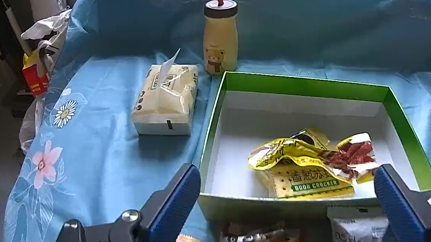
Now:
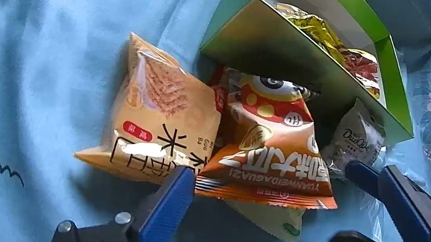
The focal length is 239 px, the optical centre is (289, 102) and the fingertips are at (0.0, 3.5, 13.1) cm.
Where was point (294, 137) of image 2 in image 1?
out of view
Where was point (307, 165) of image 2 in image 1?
out of view
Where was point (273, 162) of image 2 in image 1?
out of view
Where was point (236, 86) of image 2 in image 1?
out of view
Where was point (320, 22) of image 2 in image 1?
[294, 143]
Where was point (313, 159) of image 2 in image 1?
out of view
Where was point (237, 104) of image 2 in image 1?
out of view
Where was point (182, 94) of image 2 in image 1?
out of view
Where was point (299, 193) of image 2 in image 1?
out of view
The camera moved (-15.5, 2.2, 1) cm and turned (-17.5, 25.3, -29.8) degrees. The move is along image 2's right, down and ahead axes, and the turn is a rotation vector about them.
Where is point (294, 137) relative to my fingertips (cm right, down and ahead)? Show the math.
Same point in image 1: out of view, so can't triangulate
Depth: about 12.9 cm
Right of the camera = (x - centre x) * depth / focal length = (294 - 289) * 12.9 / 239 = 0.3 cm
Down from the camera = (y - centre y) * depth / focal length = (137 - 102) * 12.9 / 239 = 1.9 cm
From the fingertips = (right, down, depth) - fingertips = (0.3, 1.9, 12.9) - (0.0, 3.5, 13.1) = (0.3, -1.6, -0.2) cm
Between the fingers? maybe
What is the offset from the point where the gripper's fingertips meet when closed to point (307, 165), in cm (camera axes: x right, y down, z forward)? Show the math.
Same point in image 1: out of view, so can't triangulate
Depth: about 12.6 cm
Right of the camera = (x - centre x) * depth / focal length = (307 - 289) * 12.6 / 239 = 0.9 cm
Down from the camera = (y - centre y) * depth / focal length = (165 - 102) * 12.6 / 239 = 3.3 cm
From the fingertips = (right, down, depth) - fingertips = (0.9, 3.3, 12.6) - (0.0, 3.5, 13.1) = (0.9, -0.2, -0.5) cm
Between the fingers? yes
